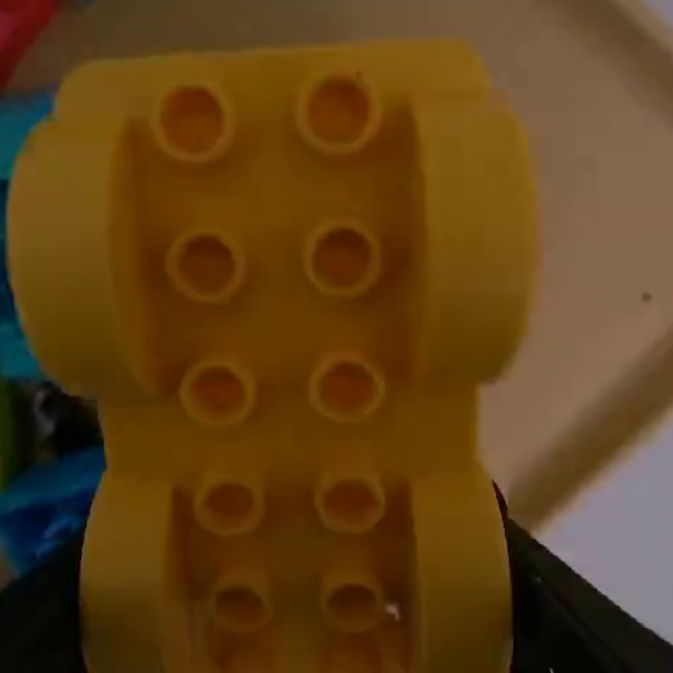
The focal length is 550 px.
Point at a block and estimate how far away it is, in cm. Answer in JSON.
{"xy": [285, 317], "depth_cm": 6.8}
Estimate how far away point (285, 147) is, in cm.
6.3
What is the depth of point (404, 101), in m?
0.063
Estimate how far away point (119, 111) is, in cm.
6.4
